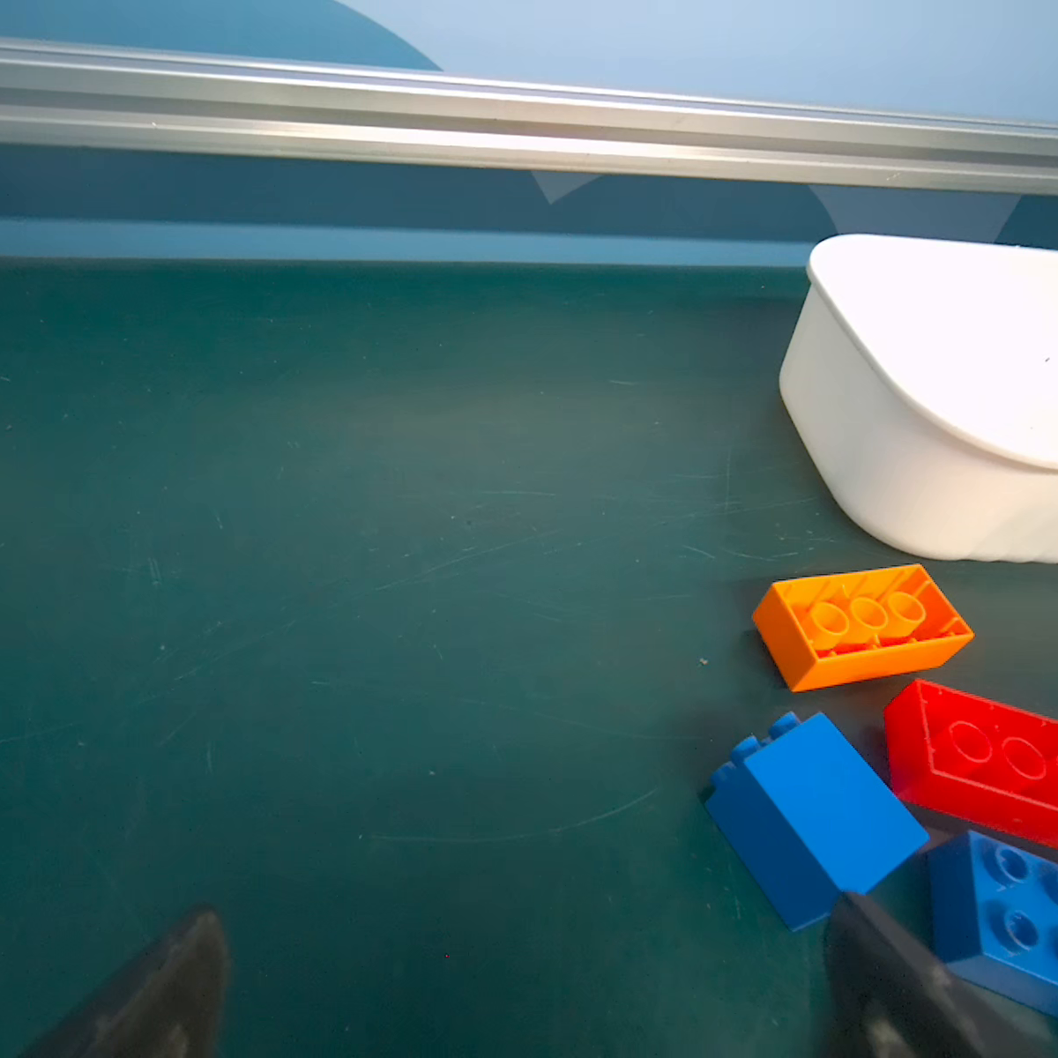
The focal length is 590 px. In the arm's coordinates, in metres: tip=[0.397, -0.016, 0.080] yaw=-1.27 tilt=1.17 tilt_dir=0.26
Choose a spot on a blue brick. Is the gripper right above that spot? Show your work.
Blue brick: at (813, 821)
Going straight down, the gripper lands at: (491, 989)
Gap right in the image ≈ 0.078 m
Gap up in the image ≈ 0.030 m
Image right, in the arm's axes = (cos(yaw), sin(yaw)) = (cos(-1.27), sin(-1.27)) = (0.296, -0.955)
Image up, in the arm's axes = (-sin(yaw), cos(yaw)) = (0.955, 0.296)
Move = gap right × image right + gap up × image up = 0.078 × (0.296, -0.955) + 0.030 × (0.955, 0.296) = (0.052, -0.066) m
New position = tip + move = (0.397, -0.016) + (0.052, -0.066) = (0.449, -0.082) m
Length of the move = √(0.052² + (-0.066)²) = 0.084 m
Lined up (within 0.02 m)? 0.084 ≥ 0.02, so no
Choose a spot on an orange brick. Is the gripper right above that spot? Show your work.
Orange brick: at (843, 626)
Going straight down, the gripper lands at: (491, 989)
Gap right in the image ≈ 0.116 m
Gap up in the image ≈ 0.095 m
Image right, in the arm's axes = (cos(yaw), sin(yaw)) = (cos(-1.27), sin(-1.27)) = (0.296, -0.955)
Image up, in the arm's axes = (-sin(yaw), cos(yaw)) = (0.955, 0.296)
Move = gap right × image right + gap up × image up = 0.116 × (0.296, -0.955) + 0.095 × (0.955, 0.296) = (0.125, -0.083) m
New position = tip + move = (0.397, -0.016) + (0.125, -0.083) = (0.522, -0.099) m
Length of the move = √(0.125² + (-0.083)²) = 0.150 m
Lined up (within 0.02 m)? 0.150 ≥ 0.02, so no
